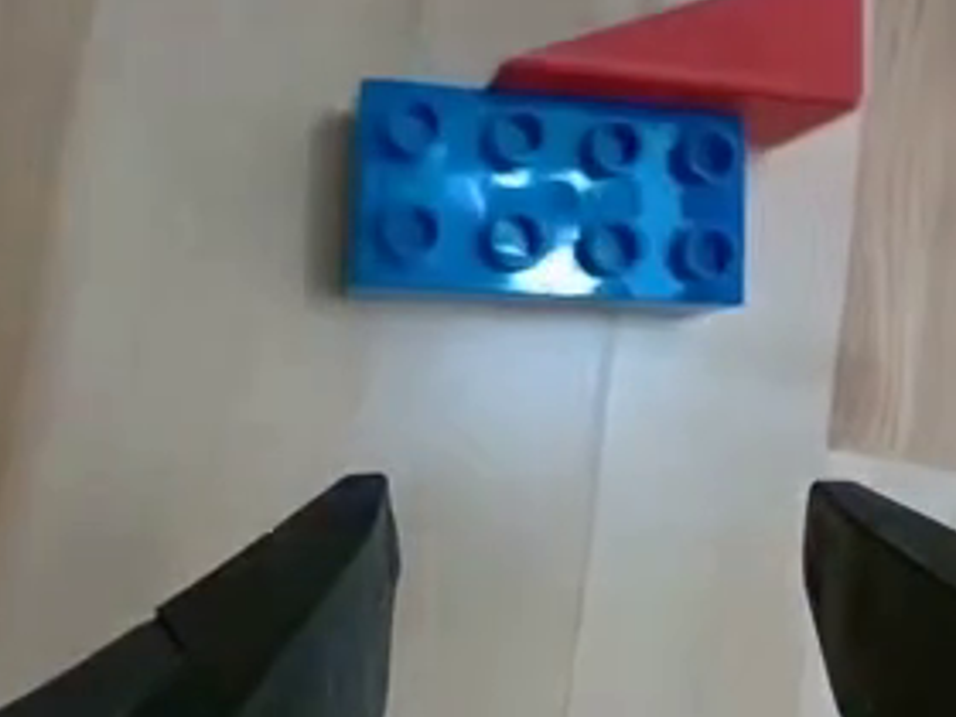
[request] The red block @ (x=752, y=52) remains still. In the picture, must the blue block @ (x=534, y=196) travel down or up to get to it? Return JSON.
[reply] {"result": "up"}
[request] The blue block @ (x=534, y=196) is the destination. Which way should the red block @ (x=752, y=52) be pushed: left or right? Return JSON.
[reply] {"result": "left"}
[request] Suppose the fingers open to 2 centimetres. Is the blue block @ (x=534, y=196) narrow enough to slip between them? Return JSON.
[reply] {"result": false}
